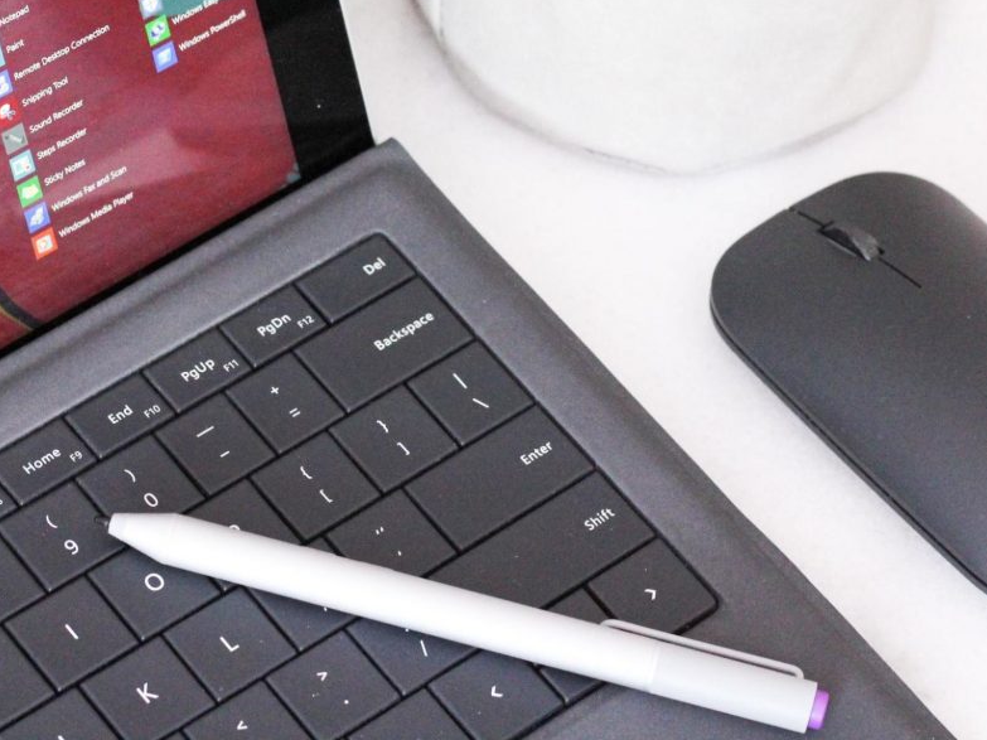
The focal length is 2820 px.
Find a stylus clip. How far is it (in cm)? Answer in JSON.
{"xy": [706, 647], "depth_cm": 52.9}
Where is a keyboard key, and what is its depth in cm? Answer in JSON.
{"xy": [552, 545], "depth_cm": 54.5}
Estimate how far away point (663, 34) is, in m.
0.575
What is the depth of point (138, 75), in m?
0.568
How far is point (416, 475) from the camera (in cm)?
55.4
